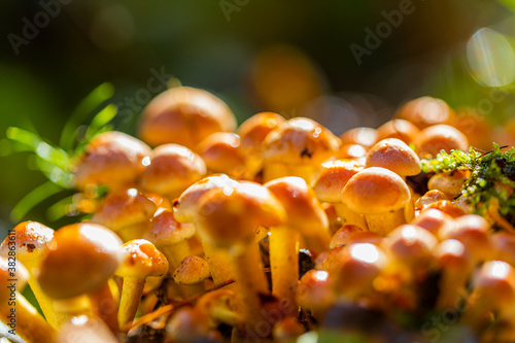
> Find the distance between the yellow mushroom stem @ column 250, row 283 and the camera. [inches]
Estimated at 7.2in.
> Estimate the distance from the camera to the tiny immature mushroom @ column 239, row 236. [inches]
About 6.4in from the camera.
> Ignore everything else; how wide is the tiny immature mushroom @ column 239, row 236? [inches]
Looks like 0.8in.
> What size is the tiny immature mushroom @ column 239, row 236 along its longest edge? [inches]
Somewhere around 1.3in.
